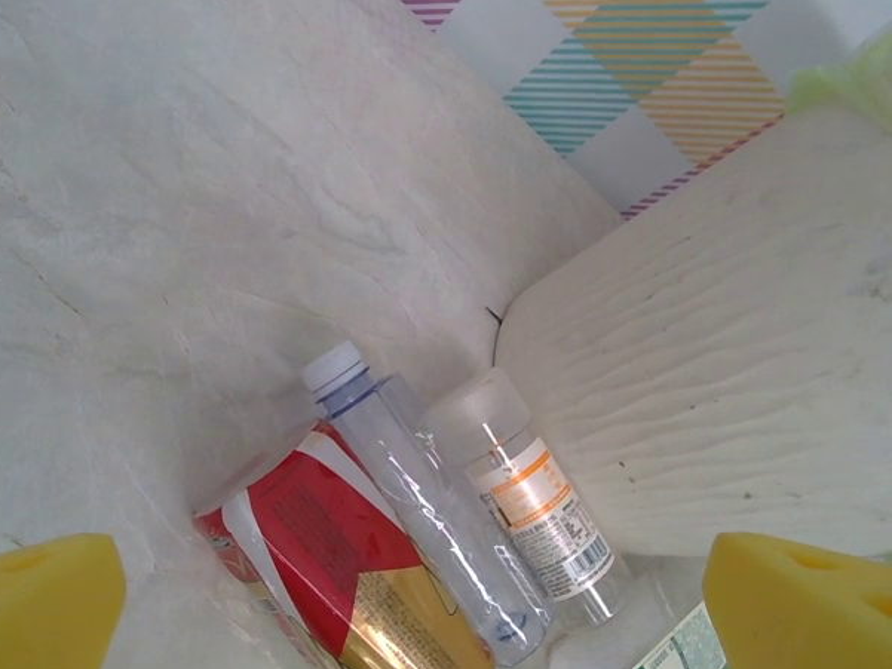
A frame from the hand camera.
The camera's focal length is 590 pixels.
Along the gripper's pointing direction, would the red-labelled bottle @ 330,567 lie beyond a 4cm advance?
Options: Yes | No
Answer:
Yes
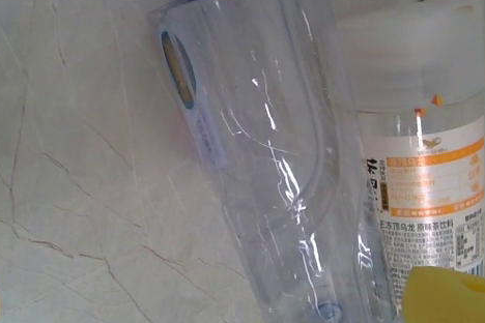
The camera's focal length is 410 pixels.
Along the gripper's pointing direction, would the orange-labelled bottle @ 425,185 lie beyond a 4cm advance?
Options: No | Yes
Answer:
Yes
